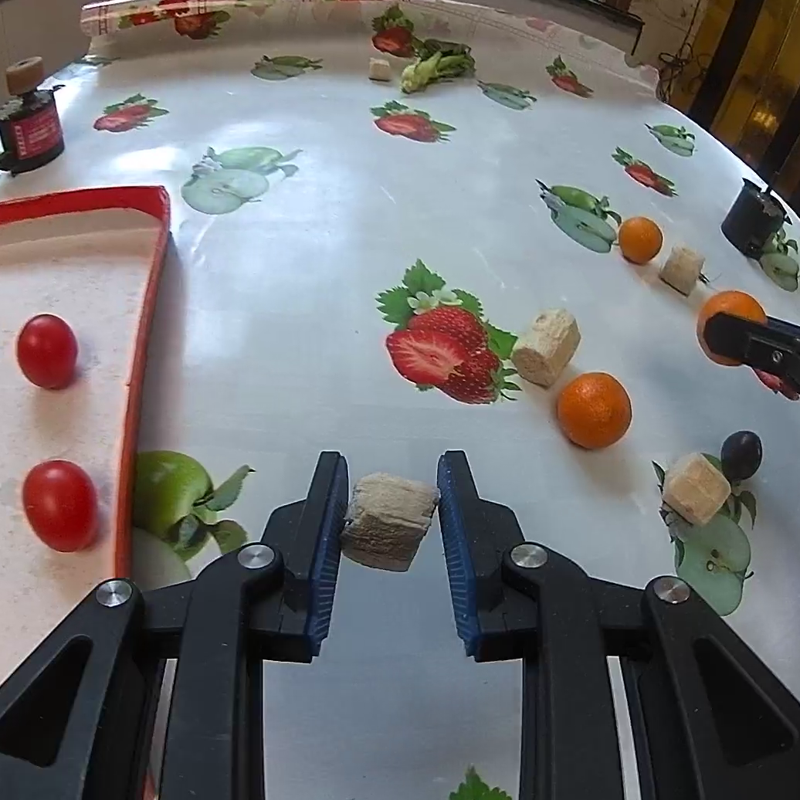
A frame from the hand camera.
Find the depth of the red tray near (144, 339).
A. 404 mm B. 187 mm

B

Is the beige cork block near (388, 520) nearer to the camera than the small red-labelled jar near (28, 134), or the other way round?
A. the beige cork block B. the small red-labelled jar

A

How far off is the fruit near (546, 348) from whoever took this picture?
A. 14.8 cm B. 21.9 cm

B

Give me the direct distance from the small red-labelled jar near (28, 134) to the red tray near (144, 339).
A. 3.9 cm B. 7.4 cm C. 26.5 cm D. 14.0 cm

C

